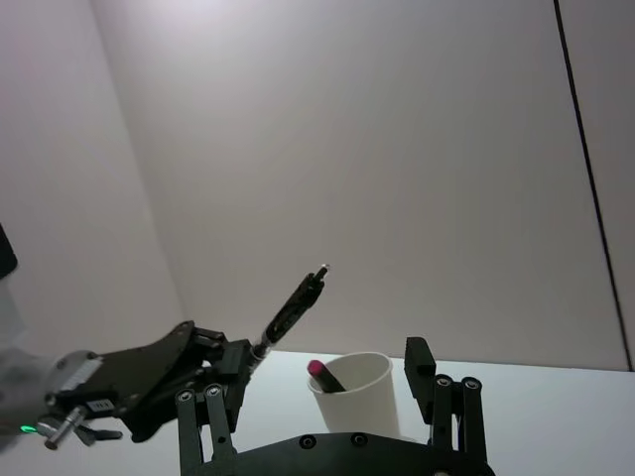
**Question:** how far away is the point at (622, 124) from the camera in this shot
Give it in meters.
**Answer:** 0.396 meters.

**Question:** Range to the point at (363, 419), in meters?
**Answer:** 0.363 meters.

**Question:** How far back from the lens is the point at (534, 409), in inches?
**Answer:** 17.0 inches.

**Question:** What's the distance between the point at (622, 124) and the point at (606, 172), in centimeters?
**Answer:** 4.9 centimeters.

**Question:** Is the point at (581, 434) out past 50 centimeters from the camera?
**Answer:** Nope.

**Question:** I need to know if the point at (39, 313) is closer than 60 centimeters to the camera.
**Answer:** Nope.

